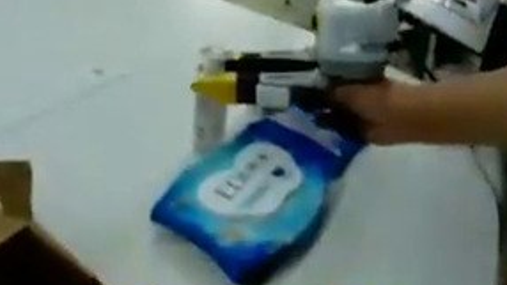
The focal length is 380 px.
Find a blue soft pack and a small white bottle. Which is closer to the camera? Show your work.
Blue soft pack: at (249, 202), depth ≈ 32.4 cm
Small white bottle: at (210, 114), depth ≈ 39.4 cm
Depths: 32.4 < 39.4
Answer: blue soft pack
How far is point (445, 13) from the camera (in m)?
0.981
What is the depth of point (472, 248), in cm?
36.3
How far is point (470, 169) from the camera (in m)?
0.500
